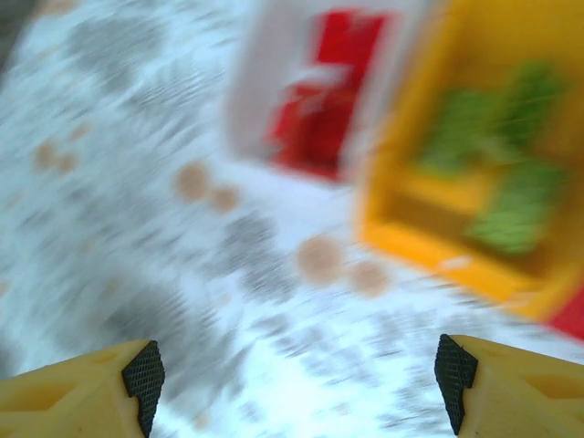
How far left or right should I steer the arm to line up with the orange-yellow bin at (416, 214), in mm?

I'd say 91 mm to the right.

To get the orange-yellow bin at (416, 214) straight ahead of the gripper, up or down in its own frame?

Move down.

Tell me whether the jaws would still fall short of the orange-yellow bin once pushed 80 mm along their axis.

yes

